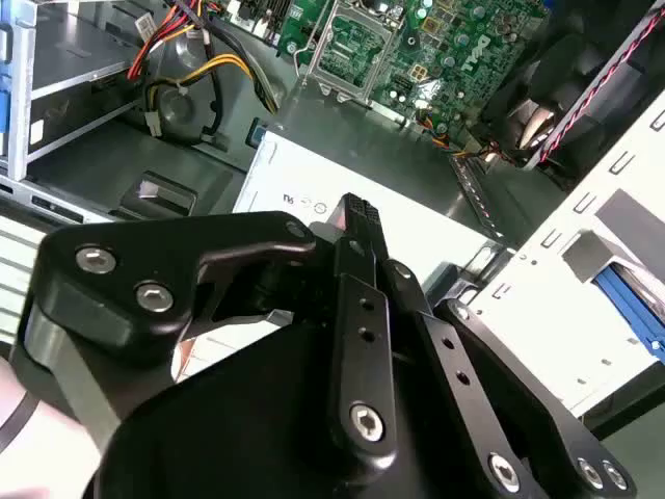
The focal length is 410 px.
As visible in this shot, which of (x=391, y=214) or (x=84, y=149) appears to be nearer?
(x=391, y=214)

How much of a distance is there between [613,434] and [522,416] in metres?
2.246

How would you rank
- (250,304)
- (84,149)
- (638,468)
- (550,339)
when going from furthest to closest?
(638,468) → (550,339) → (84,149) → (250,304)

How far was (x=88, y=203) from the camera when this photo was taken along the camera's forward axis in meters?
0.221

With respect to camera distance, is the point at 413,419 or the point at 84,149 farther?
the point at 84,149

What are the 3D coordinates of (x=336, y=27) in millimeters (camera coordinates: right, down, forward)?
(3, -157, 291)

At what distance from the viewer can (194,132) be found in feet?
1.140

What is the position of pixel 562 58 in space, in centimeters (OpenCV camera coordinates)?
(11.7, -9.6, 20.6)

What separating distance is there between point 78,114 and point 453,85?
25.8cm

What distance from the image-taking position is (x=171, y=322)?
0.069 meters

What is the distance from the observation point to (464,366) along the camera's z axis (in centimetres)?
8.9

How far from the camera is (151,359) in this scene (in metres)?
0.071

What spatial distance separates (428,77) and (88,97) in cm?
23.2

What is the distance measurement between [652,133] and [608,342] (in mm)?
382

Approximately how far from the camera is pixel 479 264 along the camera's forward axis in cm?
22.7

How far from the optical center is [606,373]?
1.618 feet

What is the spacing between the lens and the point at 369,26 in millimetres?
288

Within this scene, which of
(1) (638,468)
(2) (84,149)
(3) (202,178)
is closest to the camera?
(2) (84,149)

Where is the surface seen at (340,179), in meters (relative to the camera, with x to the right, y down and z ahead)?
(0.005, -0.034, 0.206)

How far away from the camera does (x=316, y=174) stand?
205 millimetres

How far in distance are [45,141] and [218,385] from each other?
22.7 cm

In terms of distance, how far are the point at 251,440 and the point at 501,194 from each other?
0.255 meters
